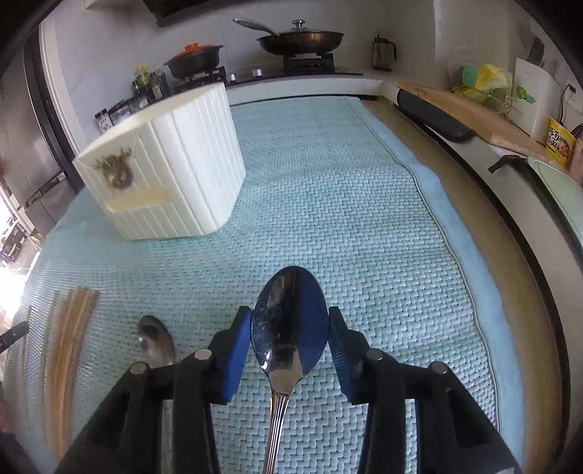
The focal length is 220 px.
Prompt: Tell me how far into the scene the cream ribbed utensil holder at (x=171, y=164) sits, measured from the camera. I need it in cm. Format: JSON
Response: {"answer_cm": 14.6}

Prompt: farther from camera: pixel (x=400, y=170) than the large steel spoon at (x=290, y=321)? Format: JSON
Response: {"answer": true}

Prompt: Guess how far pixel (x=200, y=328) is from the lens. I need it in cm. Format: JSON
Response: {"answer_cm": 15.3}

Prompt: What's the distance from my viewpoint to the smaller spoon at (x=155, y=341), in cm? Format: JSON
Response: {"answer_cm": 12.8}

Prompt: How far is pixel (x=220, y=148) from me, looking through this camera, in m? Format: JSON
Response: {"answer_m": 0.189}

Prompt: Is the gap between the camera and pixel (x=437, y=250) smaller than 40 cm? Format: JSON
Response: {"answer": true}

